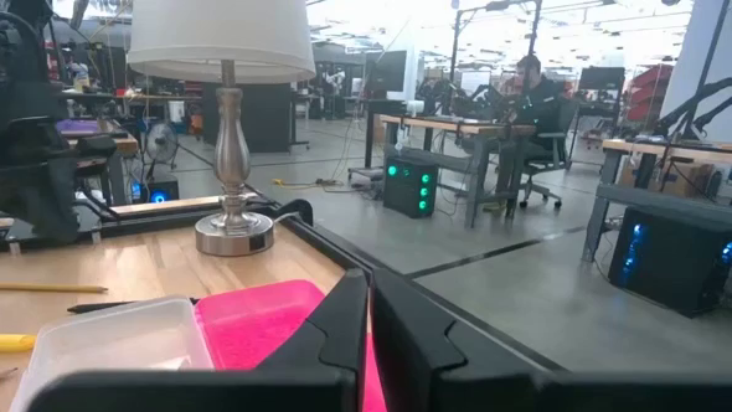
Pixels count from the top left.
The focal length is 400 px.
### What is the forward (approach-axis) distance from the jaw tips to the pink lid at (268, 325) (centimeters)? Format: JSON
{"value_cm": 27.4}

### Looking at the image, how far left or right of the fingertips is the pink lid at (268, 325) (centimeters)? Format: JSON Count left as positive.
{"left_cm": 8.3}

